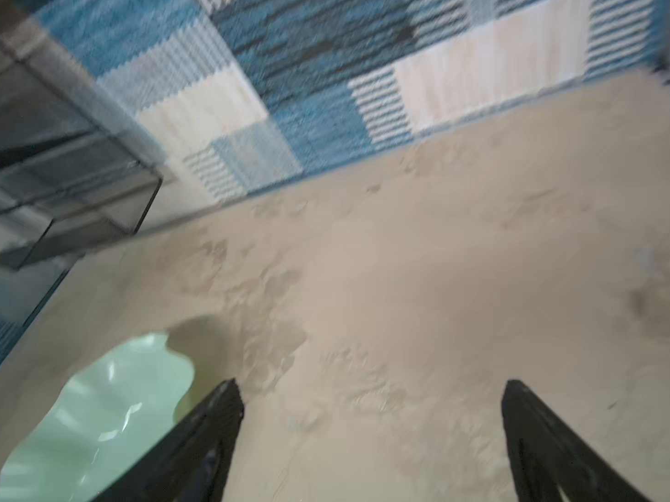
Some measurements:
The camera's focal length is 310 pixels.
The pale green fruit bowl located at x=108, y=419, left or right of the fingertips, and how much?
Measured sideways from the fingers, the position of the pale green fruit bowl located at x=108, y=419 is 300 mm left.
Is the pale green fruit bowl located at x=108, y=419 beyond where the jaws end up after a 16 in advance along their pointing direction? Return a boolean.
false
